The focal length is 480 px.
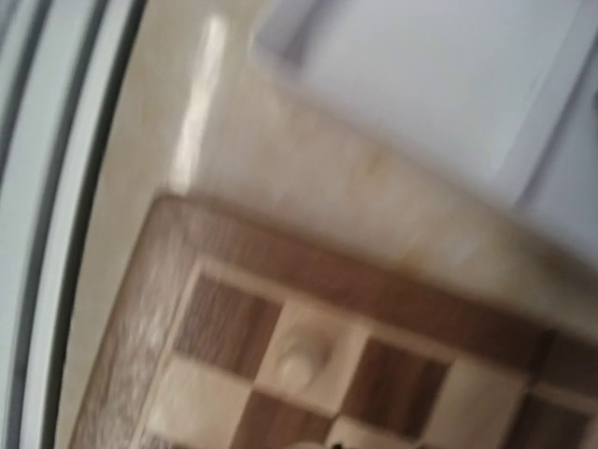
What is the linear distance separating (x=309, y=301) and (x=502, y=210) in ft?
0.272

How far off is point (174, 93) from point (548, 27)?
15.8cm

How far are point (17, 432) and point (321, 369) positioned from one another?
0.463 ft

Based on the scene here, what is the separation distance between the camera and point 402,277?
15.2cm

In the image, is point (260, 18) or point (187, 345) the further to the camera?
point (260, 18)

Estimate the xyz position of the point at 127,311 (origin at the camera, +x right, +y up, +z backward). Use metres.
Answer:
(-0.057, -0.030, -0.157)

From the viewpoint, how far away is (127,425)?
6.08 inches

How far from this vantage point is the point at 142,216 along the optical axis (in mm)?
183

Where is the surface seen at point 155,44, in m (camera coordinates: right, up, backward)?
(-0.058, 0.075, -0.187)

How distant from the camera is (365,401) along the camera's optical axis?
5.91 inches

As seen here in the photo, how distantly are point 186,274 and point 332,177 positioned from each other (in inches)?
2.58

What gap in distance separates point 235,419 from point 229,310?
1.46 inches

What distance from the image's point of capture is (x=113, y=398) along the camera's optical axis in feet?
0.510

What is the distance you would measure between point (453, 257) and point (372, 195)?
0.039m

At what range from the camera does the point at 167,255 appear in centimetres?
15.7

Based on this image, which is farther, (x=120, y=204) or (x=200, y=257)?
(x=120, y=204)

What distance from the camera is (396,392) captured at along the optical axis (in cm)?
15.0

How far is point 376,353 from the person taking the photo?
0.151 metres

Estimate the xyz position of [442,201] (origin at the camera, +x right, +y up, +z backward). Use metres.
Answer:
(0.056, 0.009, -0.177)

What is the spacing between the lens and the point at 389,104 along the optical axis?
0.585ft

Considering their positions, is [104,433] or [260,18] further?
[260,18]
